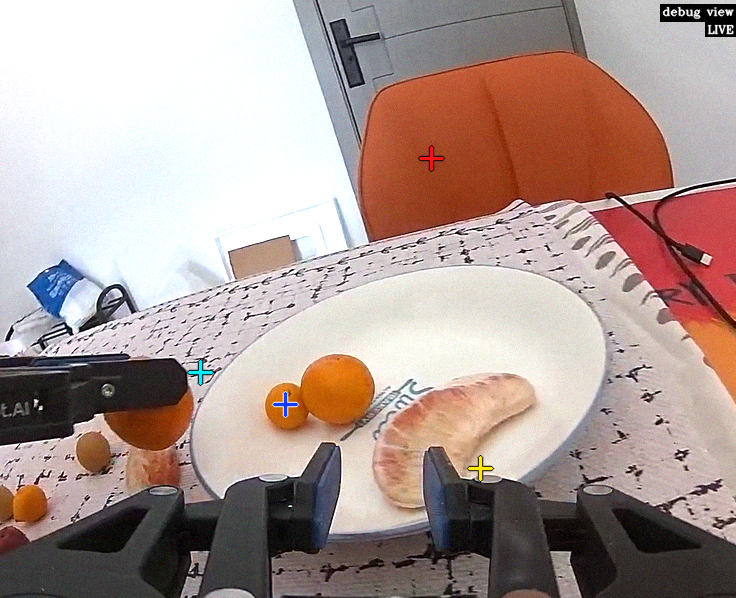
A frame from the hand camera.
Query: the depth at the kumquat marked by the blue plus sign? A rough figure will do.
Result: Approx. 10 inches
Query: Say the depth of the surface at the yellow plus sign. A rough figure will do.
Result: Approx. 8 inches
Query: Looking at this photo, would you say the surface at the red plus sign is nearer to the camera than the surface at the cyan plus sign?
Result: No
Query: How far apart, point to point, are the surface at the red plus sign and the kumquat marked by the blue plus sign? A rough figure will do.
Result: Approx. 21 inches
